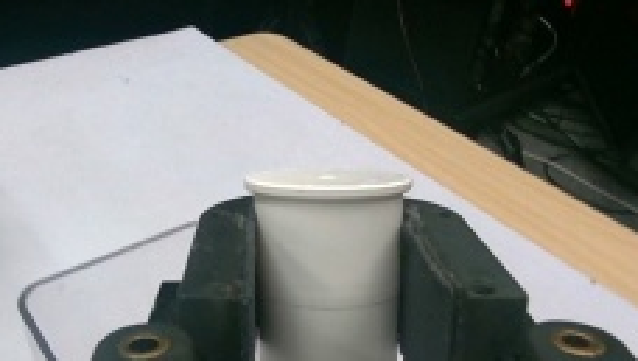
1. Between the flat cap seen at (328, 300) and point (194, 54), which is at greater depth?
point (194, 54)
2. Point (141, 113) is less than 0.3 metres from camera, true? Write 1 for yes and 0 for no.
0
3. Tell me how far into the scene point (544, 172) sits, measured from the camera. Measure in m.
1.577
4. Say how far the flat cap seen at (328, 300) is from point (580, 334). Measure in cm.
3.4
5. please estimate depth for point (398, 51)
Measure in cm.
153.0
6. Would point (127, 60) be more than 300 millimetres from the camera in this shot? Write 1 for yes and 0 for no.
1
